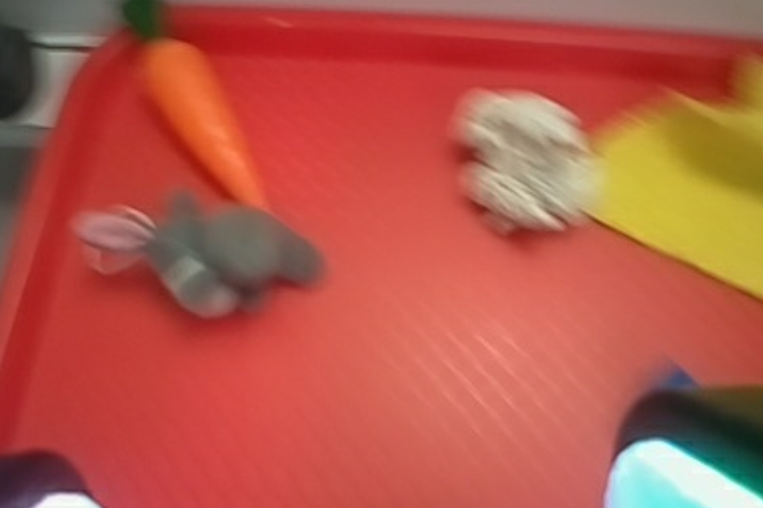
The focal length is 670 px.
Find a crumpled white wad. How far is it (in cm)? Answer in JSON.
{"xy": [523, 158], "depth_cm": 28.5}
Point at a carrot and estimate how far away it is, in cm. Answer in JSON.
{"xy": [201, 116], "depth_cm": 29.6}
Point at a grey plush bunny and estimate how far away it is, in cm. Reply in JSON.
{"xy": [221, 256], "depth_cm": 24.6}
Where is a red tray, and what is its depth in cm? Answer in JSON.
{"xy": [421, 399], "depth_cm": 26.2}
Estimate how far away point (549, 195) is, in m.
0.282
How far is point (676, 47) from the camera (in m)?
0.310
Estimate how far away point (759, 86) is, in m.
0.298
